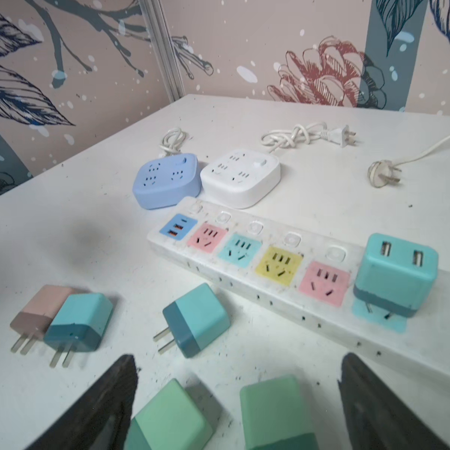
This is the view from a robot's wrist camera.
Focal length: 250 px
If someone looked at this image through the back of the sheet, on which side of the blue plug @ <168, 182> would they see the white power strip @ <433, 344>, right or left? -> left
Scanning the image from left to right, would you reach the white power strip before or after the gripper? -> after
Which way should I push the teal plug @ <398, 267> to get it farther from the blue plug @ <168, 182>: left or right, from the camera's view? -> right
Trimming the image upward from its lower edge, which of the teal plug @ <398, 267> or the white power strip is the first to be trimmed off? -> the white power strip
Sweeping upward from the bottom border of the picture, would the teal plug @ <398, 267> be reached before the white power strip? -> no
